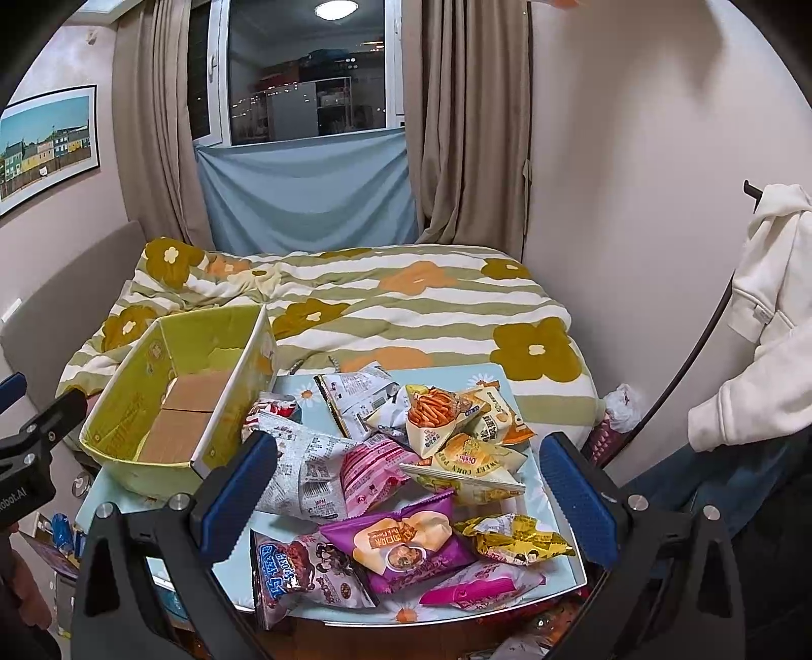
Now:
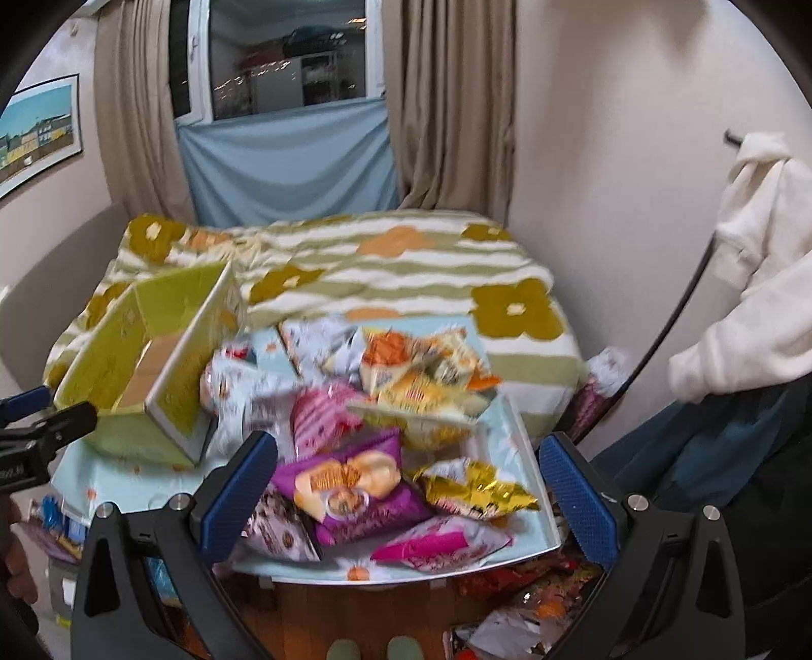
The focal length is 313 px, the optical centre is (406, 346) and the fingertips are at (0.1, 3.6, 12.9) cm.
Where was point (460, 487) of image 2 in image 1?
[506, 539]
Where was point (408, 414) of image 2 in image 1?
[462, 477]
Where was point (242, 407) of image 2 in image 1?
[297, 470]
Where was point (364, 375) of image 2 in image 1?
[410, 433]
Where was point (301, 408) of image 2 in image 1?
[350, 466]
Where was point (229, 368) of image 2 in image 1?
[277, 426]
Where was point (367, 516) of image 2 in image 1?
[424, 568]
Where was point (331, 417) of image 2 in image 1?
[381, 474]
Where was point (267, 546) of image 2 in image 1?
[325, 597]
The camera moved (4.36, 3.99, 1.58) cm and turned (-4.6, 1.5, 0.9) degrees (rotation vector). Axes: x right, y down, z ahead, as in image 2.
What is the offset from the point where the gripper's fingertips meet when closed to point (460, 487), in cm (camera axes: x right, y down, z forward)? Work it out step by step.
In image 1: (506, 539)
Lens distortion: too large to triangulate
Depth ≈ 23.7 cm
Right of the camera ≈ 4.4 cm
Down from the camera ≈ 11.7 cm
From the fingertips = (right, down, depth) - fingertips = (4.4, 11.7, 23.7) - (0.1, 3.6, 12.9) = (4.3, 8.1, 10.8) cm
Would the fingertips close on that exact spot? no
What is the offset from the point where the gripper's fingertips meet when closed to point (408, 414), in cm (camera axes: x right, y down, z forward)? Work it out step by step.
In image 1: (462, 477)
Lens distortion: too large to triangulate
Depth ≈ 25.7 cm
Right of the camera = (x - centre x) * depth / focal length = (408 - 406) * 25.7 / 313 = 0.2 cm
Down from the camera = (y - centre y) * depth / focal length = (414 - 346) * 25.7 / 313 = 5.6 cm
From the fingertips = (right, down, depth) - fingertips = (0.2, 5.6, 25.7) - (0.1, 3.6, 12.9) = (0.1, 2.0, 12.8) cm
Would the fingertips close on that exact spot? no
